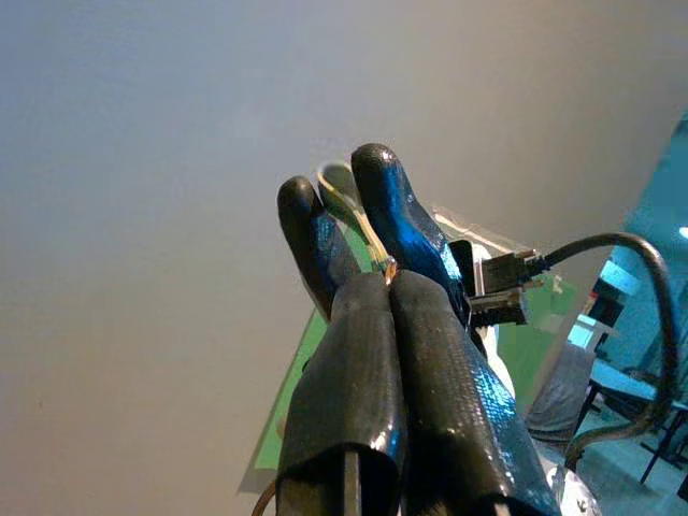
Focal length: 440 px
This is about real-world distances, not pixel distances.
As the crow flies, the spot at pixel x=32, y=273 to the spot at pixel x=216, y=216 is 18.8 centimeters.
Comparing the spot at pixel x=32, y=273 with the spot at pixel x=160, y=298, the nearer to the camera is the spot at pixel x=32, y=273.
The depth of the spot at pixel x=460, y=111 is 61.9 centimeters.
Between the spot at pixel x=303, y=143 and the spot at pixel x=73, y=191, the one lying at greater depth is the spot at pixel x=303, y=143.
